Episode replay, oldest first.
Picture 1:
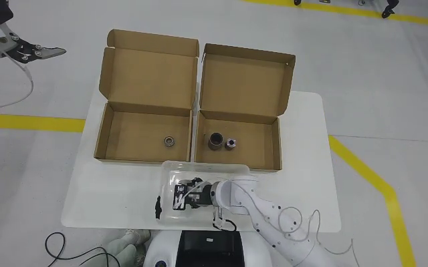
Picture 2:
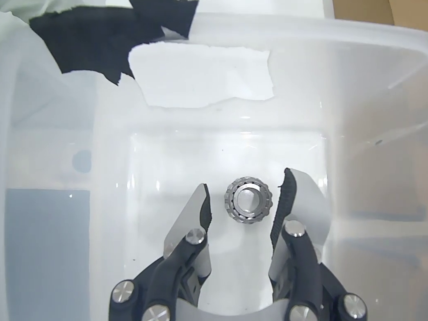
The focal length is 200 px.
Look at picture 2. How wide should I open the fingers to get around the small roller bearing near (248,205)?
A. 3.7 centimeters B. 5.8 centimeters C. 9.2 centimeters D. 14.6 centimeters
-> A.
